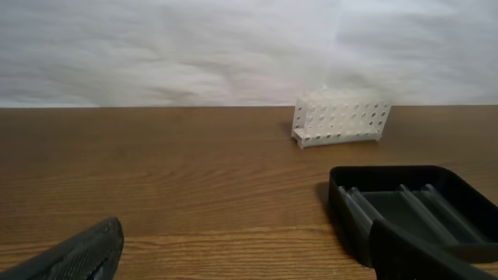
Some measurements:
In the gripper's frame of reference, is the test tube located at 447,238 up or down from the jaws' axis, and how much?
0.165 m down.
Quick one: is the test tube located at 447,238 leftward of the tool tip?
No.
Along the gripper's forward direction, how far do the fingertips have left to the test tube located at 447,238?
0.154 m.
